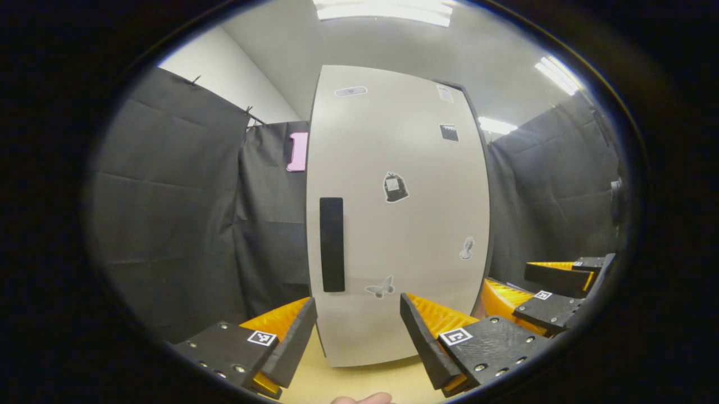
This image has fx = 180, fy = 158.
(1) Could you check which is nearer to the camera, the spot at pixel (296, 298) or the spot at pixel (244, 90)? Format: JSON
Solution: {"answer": "spot at pixel (296, 298)"}
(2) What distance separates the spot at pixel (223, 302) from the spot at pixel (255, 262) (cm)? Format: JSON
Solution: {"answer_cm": 35.9}
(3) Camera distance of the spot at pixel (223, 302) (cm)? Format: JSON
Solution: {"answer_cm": 62.5}
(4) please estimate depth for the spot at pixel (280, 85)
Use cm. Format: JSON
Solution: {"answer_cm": 173.5}
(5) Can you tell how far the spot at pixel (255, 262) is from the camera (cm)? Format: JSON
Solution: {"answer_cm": 85.6}
